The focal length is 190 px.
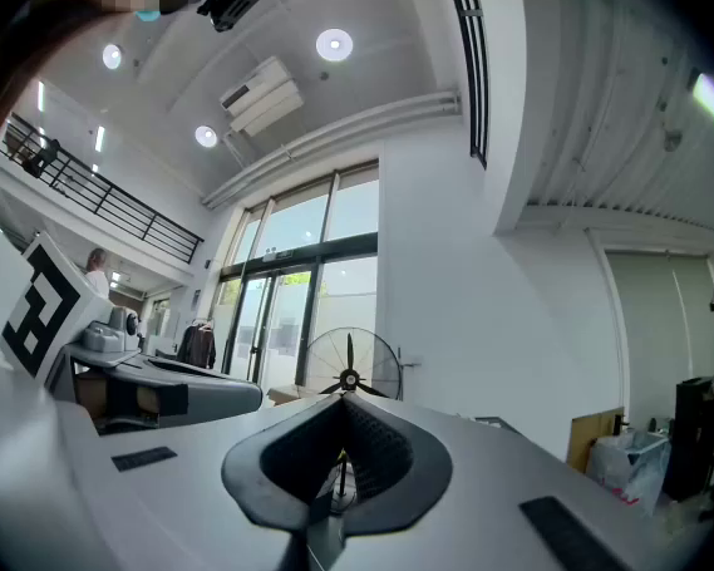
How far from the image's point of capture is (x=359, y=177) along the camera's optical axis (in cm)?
303.2

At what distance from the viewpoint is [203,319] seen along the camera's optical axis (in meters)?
2.805

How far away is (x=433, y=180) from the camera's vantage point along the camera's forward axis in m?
2.005

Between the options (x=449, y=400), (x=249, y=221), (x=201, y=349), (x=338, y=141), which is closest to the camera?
(x=449, y=400)

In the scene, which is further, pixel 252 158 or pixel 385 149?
pixel 252 158

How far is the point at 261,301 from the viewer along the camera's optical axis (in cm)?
264.2

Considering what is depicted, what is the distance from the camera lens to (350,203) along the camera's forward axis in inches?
109.32

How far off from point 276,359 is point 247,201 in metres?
3.684

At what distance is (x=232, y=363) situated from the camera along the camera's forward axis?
2440mm

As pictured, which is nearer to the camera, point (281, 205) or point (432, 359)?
point (432, 359)

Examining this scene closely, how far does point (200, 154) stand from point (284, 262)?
354.3cm

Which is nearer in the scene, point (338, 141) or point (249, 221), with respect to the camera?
point (338, 141)

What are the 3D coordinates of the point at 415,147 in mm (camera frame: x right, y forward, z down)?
(840, 2337, -1956)

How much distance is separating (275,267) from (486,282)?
8.863 feet

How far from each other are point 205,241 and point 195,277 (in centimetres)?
100.9

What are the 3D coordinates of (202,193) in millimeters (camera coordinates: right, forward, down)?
(-3861, 3755, -2405)

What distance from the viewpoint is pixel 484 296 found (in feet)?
4.547

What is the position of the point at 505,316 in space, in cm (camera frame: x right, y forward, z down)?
(116.5, 127.2, 22.8)

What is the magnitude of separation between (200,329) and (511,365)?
376.6 cm

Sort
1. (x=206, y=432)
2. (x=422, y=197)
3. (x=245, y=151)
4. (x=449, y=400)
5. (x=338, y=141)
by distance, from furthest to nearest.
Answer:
(x=245, y=151)
(x=338, y=141)
(x=422, y=197)
(x=449, y=400)
(x=206, y=432)

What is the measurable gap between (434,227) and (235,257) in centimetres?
369.7

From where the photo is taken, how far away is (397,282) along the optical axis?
1707 mm

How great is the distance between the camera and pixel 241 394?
0.107 m
